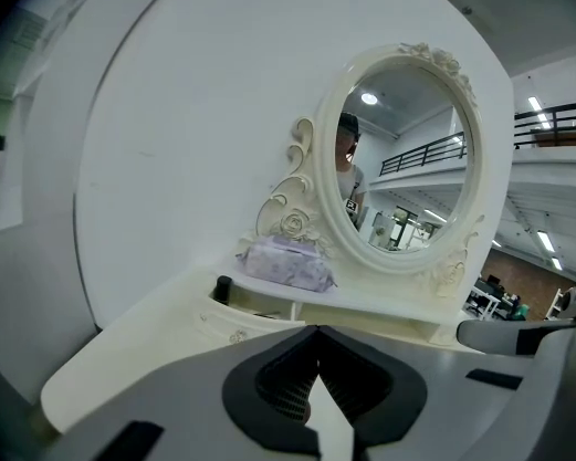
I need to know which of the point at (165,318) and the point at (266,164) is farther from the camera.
point at (266,164)
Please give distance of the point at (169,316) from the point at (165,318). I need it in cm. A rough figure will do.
1
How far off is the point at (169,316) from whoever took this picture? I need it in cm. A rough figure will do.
25
